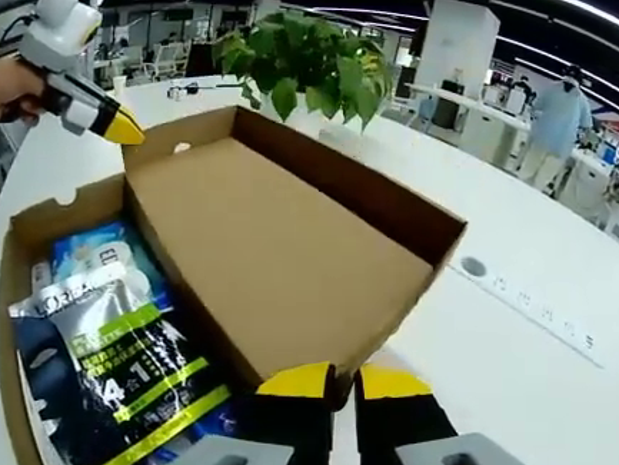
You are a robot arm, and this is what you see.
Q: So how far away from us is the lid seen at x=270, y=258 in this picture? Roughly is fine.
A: 8 inches
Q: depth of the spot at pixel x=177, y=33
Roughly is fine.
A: 196 inches
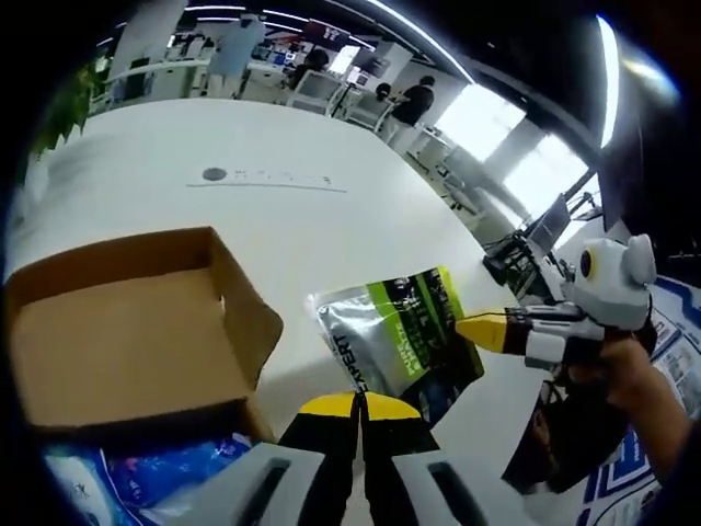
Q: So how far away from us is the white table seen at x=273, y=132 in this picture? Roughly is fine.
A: 18 inches
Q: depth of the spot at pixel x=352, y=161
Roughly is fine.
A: 21 inches
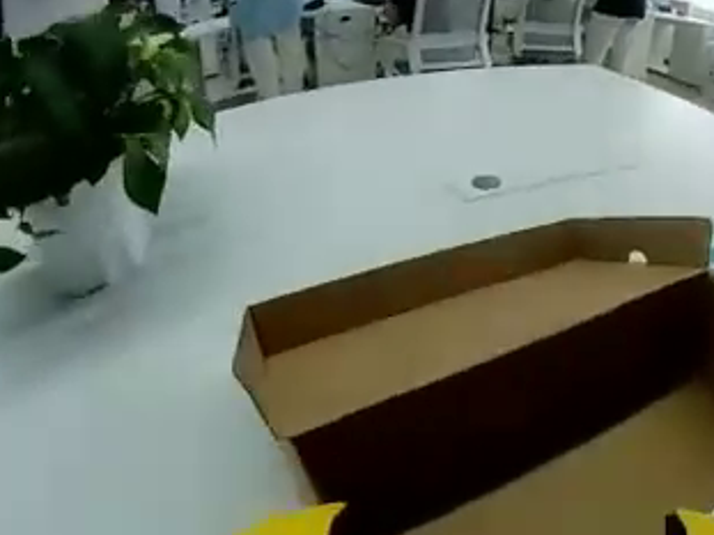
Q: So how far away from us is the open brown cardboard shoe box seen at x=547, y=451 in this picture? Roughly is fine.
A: 11 inches
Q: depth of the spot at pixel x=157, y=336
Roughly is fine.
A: 17 inches
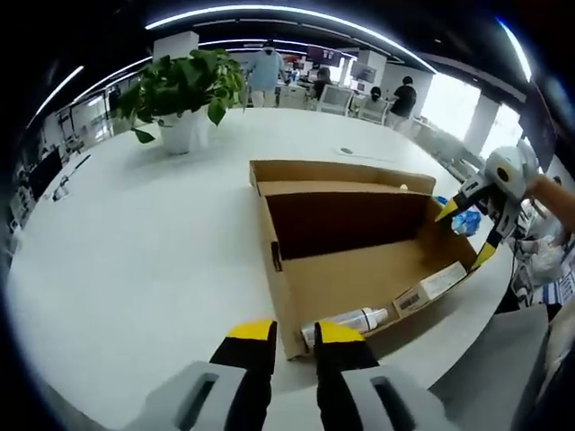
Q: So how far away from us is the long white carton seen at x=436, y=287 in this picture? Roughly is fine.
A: 7 inches
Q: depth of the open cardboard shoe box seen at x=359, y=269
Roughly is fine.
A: 10 inches
